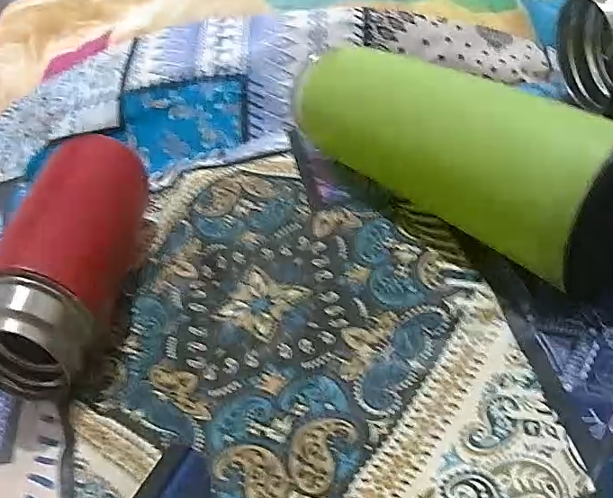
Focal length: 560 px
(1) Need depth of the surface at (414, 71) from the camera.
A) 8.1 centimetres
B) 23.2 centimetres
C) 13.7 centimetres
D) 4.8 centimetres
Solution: B
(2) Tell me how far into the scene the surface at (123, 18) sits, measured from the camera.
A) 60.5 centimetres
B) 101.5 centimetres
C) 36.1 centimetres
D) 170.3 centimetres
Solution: A
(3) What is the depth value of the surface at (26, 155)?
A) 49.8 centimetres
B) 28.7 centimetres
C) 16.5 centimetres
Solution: A
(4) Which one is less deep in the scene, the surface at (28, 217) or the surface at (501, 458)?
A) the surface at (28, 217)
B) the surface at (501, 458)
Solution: B
